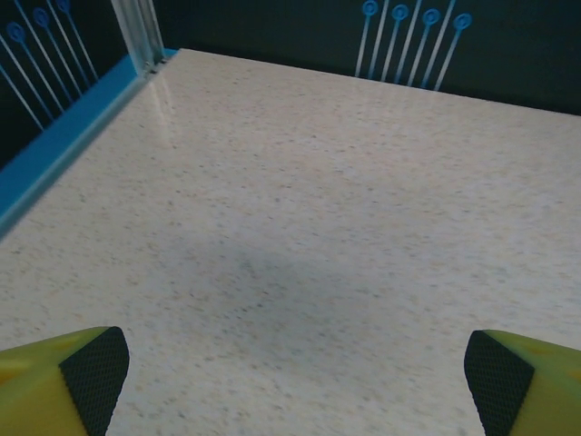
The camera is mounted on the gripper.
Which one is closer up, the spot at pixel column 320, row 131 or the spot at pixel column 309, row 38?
the spot at pixel column 320, row 131
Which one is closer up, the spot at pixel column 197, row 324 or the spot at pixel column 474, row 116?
the spot at pixel column 197, row 324
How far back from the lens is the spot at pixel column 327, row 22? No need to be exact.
18 inches
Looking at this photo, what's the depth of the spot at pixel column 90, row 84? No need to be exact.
18 inches
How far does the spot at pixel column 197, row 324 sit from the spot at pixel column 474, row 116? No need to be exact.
16 inches
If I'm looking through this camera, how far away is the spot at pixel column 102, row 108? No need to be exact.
19 inches
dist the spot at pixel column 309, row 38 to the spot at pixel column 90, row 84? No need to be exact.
12 inches
